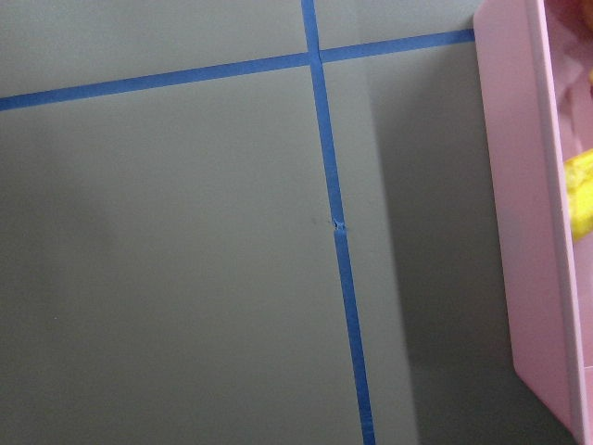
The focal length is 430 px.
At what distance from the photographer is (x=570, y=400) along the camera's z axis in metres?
0.269

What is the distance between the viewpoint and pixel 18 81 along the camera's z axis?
13.40 inches

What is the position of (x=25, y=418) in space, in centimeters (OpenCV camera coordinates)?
(-22.8, 16.2, 35.9)

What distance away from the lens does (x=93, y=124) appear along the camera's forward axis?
0.343 meters

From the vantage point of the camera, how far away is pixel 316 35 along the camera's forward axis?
340 millimetres

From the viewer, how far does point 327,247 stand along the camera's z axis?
0.351 meters

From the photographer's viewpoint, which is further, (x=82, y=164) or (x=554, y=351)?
(x=82, y=164)

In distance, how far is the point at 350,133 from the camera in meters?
0.345

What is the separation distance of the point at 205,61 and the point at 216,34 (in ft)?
0.074

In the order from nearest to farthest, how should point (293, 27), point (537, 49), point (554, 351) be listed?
point (537, 49) → point (554, 351) → point (293, 27)

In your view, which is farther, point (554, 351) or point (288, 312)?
point (288, 312)

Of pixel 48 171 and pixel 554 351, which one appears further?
pixel 48 171

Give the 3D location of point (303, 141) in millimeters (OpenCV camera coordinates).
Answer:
(5, -67, 345)

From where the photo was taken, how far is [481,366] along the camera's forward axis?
0.358 meters

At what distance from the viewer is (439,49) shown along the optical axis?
1.120 ft

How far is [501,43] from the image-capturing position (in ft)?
0.960

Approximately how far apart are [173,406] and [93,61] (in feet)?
0.942

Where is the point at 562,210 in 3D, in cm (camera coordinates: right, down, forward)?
(15.4, -0.8, 24.8)

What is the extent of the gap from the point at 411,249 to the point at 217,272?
160mm

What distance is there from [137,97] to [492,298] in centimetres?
33.0

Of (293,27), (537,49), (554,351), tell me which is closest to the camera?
(537,49)

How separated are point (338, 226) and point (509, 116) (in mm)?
146

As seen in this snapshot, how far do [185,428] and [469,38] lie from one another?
0.393 meters
